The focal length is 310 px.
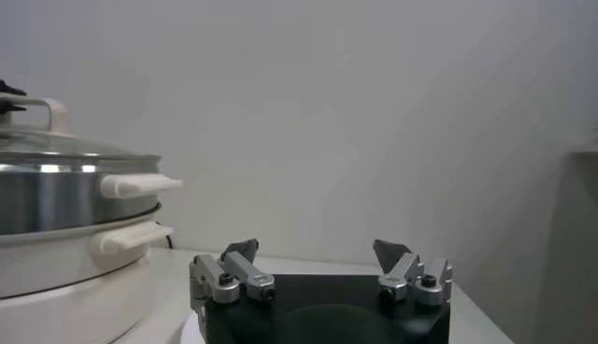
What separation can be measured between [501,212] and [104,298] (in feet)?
2.425

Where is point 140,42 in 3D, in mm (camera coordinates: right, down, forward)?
(-371, -300, 696)

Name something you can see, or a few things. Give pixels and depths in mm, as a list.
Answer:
- steamer (55, 193): 283 mm

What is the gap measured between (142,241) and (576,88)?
0.853 meters

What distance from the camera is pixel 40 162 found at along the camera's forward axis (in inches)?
10.82

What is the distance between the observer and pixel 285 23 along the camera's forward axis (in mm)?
669

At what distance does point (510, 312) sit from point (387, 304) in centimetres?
73.3

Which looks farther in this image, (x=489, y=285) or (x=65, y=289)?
(x=489, y=285)

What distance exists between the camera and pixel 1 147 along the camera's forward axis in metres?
0.273

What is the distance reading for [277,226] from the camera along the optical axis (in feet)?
2.296

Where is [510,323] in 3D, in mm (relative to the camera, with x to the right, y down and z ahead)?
(471, 340, 686)

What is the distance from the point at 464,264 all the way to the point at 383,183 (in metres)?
0.257

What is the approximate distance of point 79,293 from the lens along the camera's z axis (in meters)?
0.307

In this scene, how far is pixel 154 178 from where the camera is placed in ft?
1.195

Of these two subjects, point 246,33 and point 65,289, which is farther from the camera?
point 246,33

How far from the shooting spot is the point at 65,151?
292 millimetres

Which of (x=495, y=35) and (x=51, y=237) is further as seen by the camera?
(x=495, y=35)

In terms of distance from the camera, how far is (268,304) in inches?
5.60
